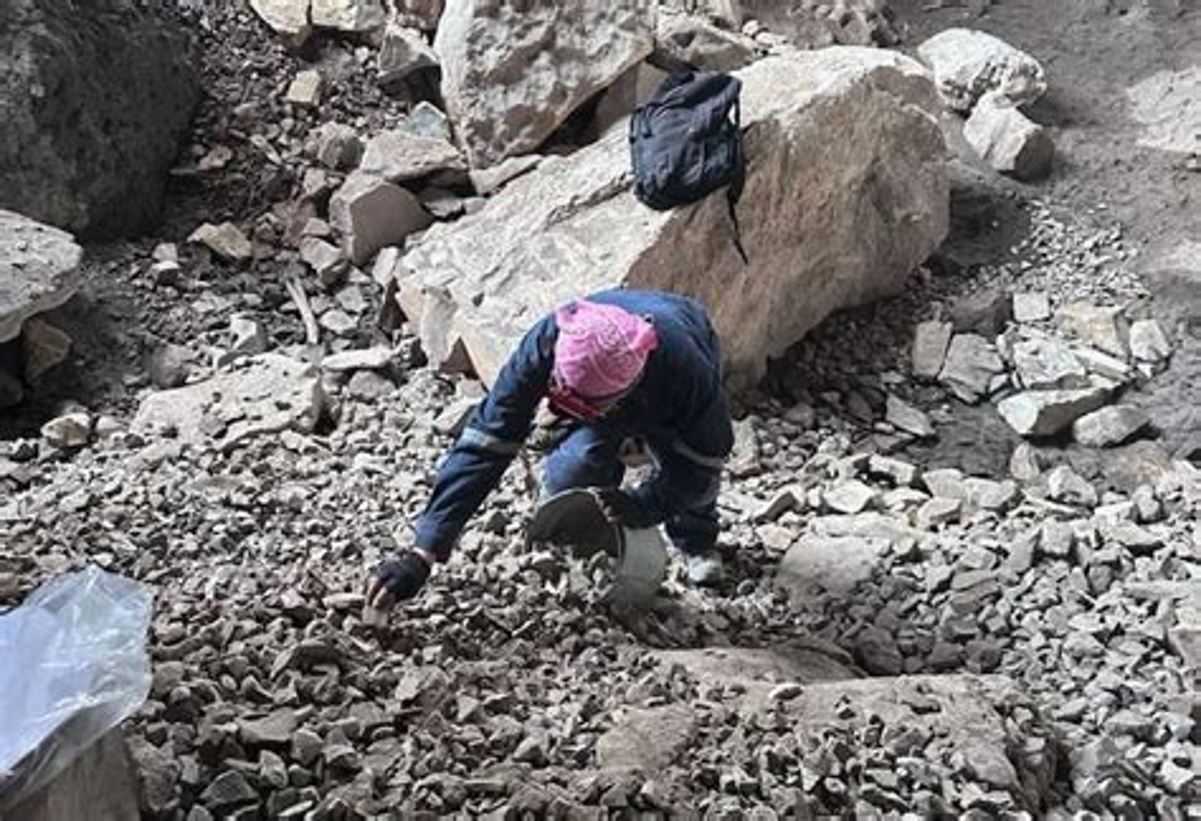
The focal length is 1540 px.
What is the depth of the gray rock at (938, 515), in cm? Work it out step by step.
Opposite edges: (914, 520), (961, 504)
Actual size ≈ 12.3 cm
Apparent size = √((961 - 914)² + (520 - 504)²) = 50 px
Distance = focal length · actual size / apparent size = 1540 · 12.3 / 50 = 378.8 cm
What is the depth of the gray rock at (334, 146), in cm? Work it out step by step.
Opposite edges: (306, 147), (363, 147)
Actual size ≈ 18.1 cm
Apparent size = 363 - 306 = 57 px
Distance = focal length · actual size / apparent size = 1540 · 18.1 / 57 = 489.0 cm
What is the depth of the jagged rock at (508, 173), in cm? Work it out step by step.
Opposite edges: (470, 182), (544, 158)
Actual size ≈ 23.9 cm
Apparent size = √((544 - 470)² + (182 - 158)²) = 78 px
Distance = focal length · actual size / apparent size = 1540 · 23.9 / 78 = 471.9 cm
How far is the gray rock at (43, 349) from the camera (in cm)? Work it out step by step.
Opposite edges: (35, 318), (35, 381)
Actual size ≈ 17.1 cm
Apparent size = 381 - 318 = 63 px
Distance = focal length · actual size / apparent size = 1540 · 17.1 / 63 = 418.0 cm
